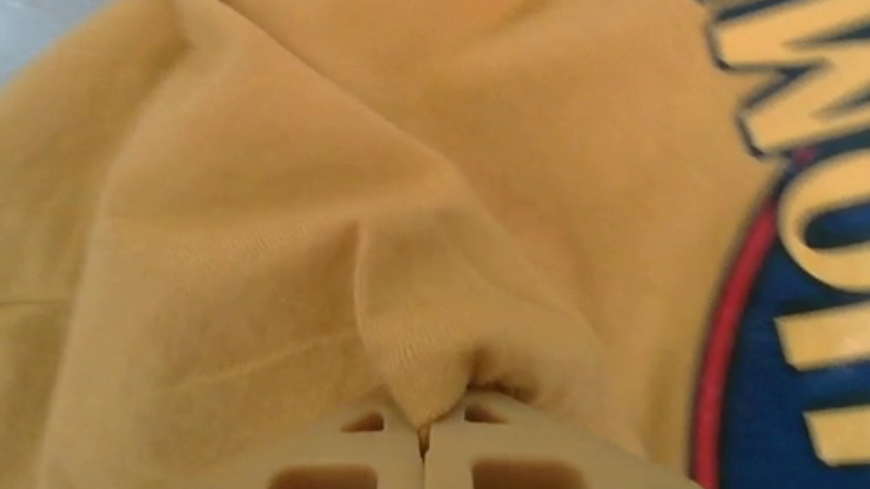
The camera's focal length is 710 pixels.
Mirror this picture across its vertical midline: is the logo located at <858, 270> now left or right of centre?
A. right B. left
B.
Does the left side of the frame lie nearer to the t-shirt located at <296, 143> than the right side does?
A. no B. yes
B.
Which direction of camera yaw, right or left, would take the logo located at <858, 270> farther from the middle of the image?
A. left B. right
A.
